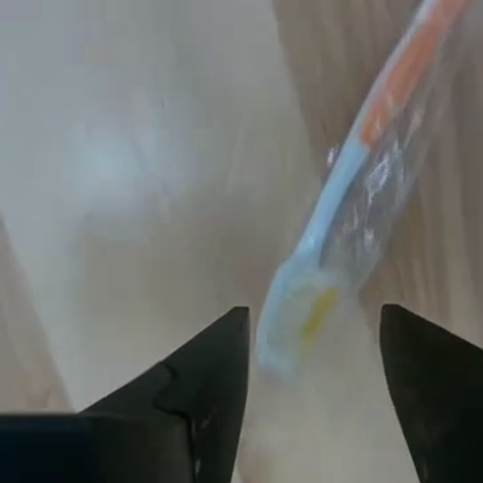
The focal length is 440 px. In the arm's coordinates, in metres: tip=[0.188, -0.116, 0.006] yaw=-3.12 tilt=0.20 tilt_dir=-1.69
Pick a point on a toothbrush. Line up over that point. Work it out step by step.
Toothbrush: at (306, 287)
Spot straight below the gripper: (313, 300)
Gap right in the image ≈ -0.002 m
Gap up in the image ≈ 0.004 m
Image right, in the arm's axes = (cos(yaw), sin(yaw)) = (cos(-3.12), sin(-3.12)) = (-1.000, -0.022)
Image up, in the arm's axes = (-sin(yaw), cos(yaw)) = (0.022, -1.000)
Move = gap right · image right + gap up · image up = -0.002 · (-1.000, -0.022) + 0.004 · (0.022, -1.000) = (0.002, -0.004) m
Target = tip + move = (0.188, -0.116) + (0.002, -0.004) = (0.190, -0.120) m
Length of the move = √(0.002² + (-0.004)²) = 0.004 m
Lined up before the move (within 0.02 m)? 0.004 < 0.02, so yes
